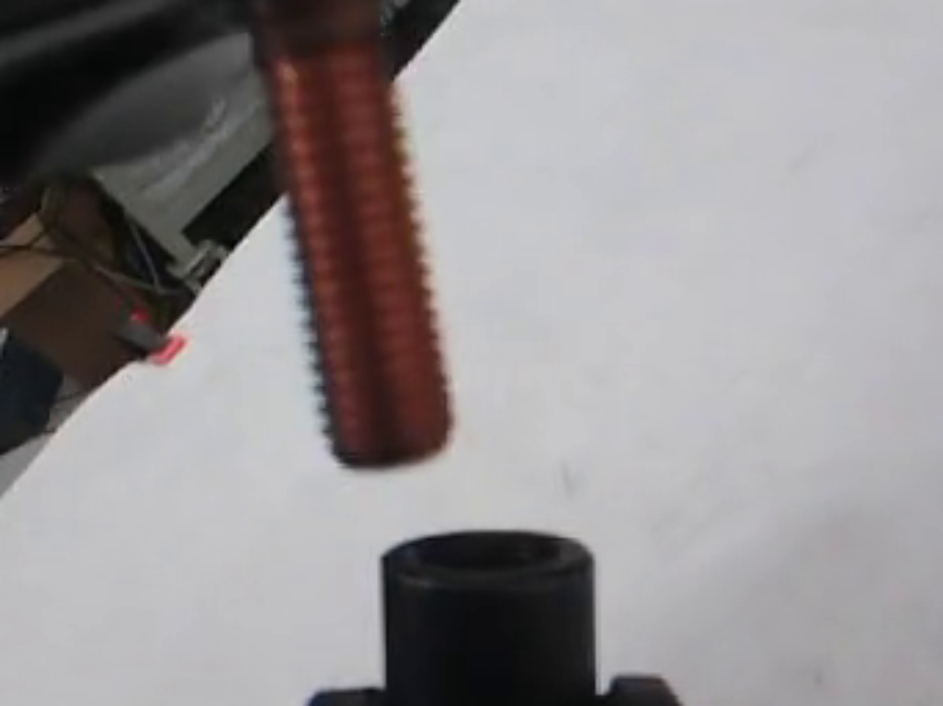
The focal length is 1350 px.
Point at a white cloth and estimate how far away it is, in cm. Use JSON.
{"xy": [894, 249], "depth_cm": 43.4}
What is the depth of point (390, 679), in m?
0.112
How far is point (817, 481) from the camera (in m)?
0.389
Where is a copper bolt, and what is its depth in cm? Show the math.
Pixel: (343, 155)
Opposite edges: (314, 0), (397, 464)
Apparent size = √((397 − 314)² + (464 − 0)²) = 471 px
True size ≈ 3.4 cm
Depth = focal length × true size ÷ apparent size = 1350 × 3.4 ÷ 471 = 9.7 cm
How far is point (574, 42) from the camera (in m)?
0.649
